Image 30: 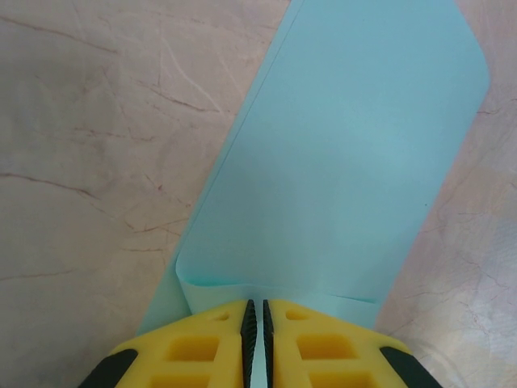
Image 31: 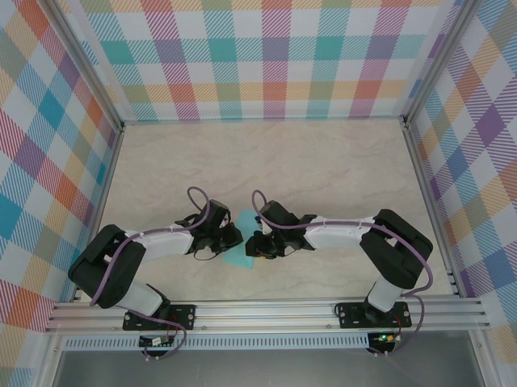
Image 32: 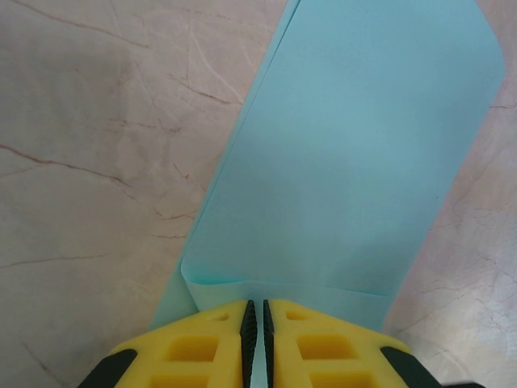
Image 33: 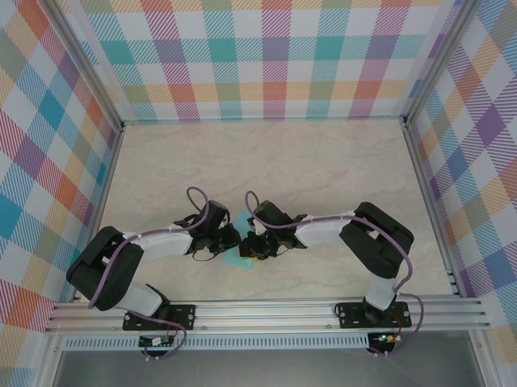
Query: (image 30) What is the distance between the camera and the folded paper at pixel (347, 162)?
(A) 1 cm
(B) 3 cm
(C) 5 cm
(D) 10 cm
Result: (D)
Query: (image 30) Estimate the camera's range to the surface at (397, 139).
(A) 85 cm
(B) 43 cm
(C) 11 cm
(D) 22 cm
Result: (C)
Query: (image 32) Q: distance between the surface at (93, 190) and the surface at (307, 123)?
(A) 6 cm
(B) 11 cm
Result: (A)
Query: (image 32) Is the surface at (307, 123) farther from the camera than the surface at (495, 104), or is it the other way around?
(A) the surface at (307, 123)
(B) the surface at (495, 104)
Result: (B)
